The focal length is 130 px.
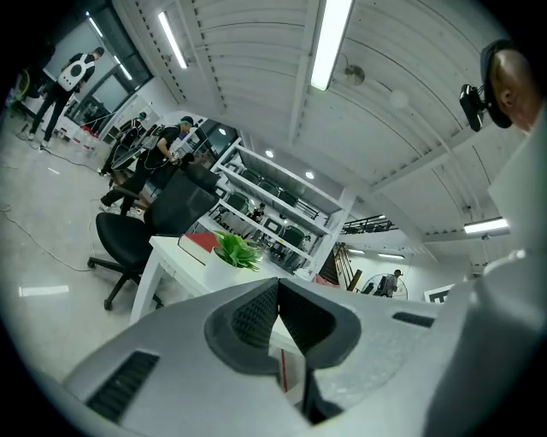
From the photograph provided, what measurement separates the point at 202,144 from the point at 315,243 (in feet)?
18.80

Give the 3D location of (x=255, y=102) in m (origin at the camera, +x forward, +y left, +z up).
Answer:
(1.980, 0.390, 2.185)

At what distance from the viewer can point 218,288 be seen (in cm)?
33.2

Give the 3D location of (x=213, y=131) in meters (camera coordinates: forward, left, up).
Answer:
(4.859, 2.799, 3.821)

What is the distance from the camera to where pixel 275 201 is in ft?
5.44

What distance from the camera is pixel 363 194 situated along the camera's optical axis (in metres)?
2.24

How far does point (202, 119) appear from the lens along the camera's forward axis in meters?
3.74

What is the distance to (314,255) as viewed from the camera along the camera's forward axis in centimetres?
193.1

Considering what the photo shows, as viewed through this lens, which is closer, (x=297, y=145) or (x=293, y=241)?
(x=293, y=241)

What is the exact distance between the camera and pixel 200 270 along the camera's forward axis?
1.162 feet

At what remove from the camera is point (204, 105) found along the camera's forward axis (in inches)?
96.94

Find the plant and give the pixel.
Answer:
[237,250]

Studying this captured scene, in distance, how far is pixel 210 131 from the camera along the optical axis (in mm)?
4734

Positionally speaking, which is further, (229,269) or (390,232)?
(390,232)

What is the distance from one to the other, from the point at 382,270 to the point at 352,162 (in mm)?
4438

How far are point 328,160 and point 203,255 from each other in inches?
105.68

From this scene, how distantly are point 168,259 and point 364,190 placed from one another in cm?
292.2

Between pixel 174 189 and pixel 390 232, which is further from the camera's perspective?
pixel 390 232
